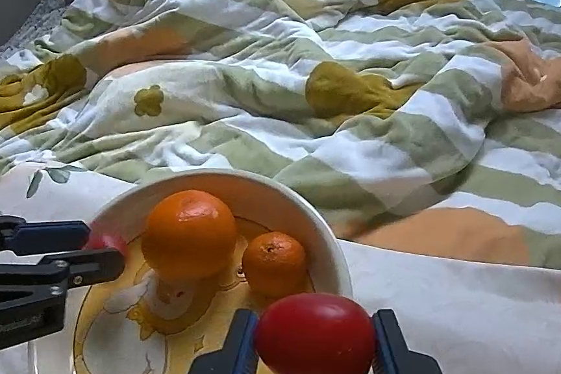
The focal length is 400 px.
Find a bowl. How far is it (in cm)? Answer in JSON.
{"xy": [132, 336], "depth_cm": 22.3}
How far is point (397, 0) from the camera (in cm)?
83.2
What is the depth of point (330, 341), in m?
0.098
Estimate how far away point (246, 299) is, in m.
0.231
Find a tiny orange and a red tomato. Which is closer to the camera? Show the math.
Tiny orange: pixel (273, 260), depth: about 21.1 cm
Red tomato: pixel (316, 339), depth: about 9.8 cm
Compare the depths: 9.8 < 21.1
Closer: red tomato
